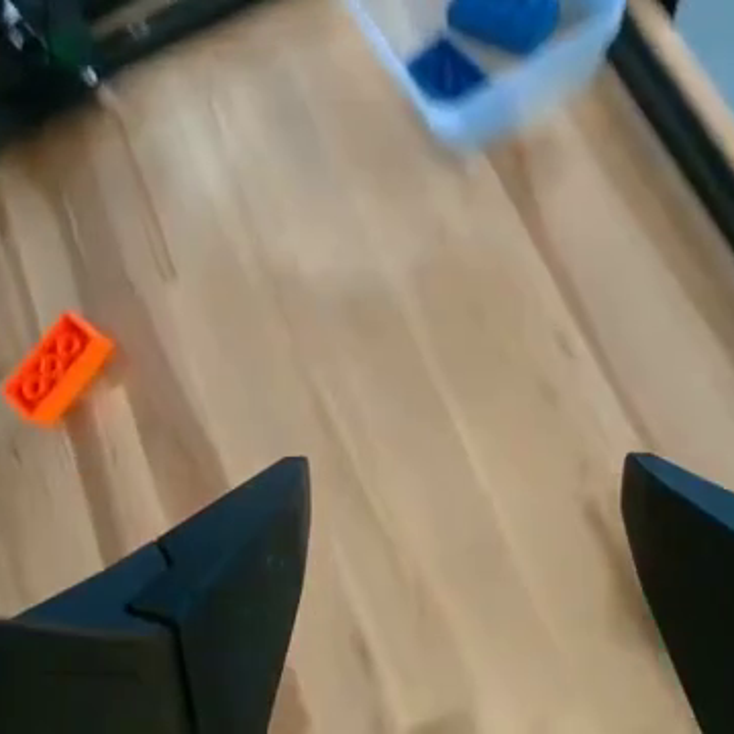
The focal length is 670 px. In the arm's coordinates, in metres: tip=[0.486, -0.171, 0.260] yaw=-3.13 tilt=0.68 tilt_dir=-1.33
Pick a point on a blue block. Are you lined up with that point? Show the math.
Blue block: pixel (449, 78)
Going straight down, the gripper lands at: (518, 543)
Error right in the picture ~ -0.031 m
Error up in the picture ~ 0.282 m
Picture right, in the arm's axes = (cos(yaw), sin(yaw)) = (cos(-3.13), sin(-3.13)) = (-1.000, -0.012)
Picture up, in the arm's axes = (-sin(yaw), cos(yaw)) = (0.012, -1.000)
Move = error right * picture right + error up * picture up = -0.031 * (-1.000, -0.012) + 0.282 * (0.012, -1.000) = (0.034, -0.282) m
Goal = tip + move = (0.486, -0.171) + (0.034, -0.282) = (0.520, -0.453) m
Distance to move = sqrt(0.034**2 + (-0.282)**2) = 0.284 m
Lined up (within 0.02 m)? 0.284 >= 0.02, so no
